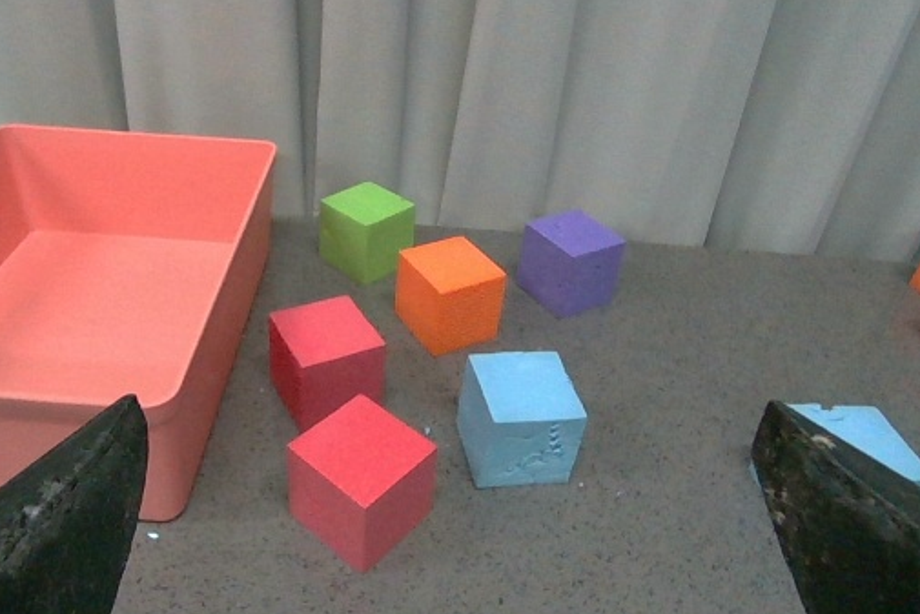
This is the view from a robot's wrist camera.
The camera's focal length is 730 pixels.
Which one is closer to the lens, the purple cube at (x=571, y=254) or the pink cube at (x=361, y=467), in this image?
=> pink cube
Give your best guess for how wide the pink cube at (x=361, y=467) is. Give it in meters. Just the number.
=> 0.082
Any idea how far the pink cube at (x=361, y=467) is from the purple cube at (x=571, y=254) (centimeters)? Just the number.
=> 28.2
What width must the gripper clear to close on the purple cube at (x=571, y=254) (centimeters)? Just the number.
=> 8.1
